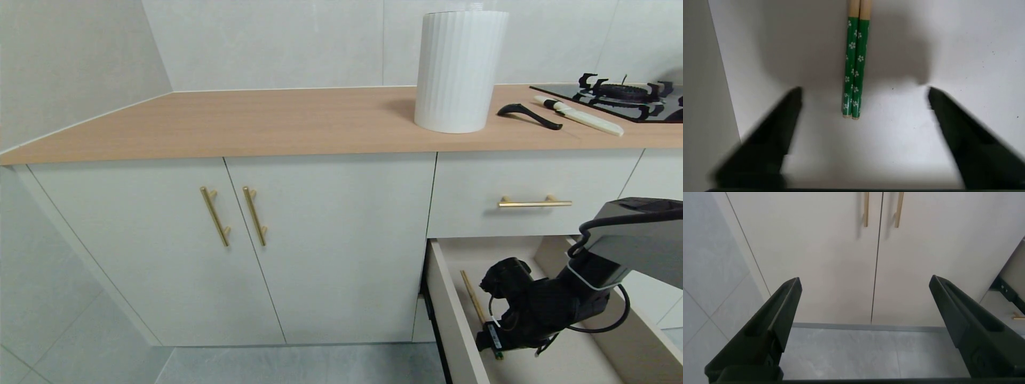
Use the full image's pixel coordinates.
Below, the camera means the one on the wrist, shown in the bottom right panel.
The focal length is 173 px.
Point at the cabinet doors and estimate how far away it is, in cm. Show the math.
Position in the image: (924, 272)
Edge pixels: (878, 259), (1007, 259)
Size in pixels = 1007 − 878 = 129 px
True size ≈ 39.4 cm
Distance from the camera = focal length × true size / size in pixels = 173 × 39.4 / 129 = 52.8 cm
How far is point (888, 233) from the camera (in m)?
0.489
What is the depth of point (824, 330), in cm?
87.1
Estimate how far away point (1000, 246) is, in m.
0.492
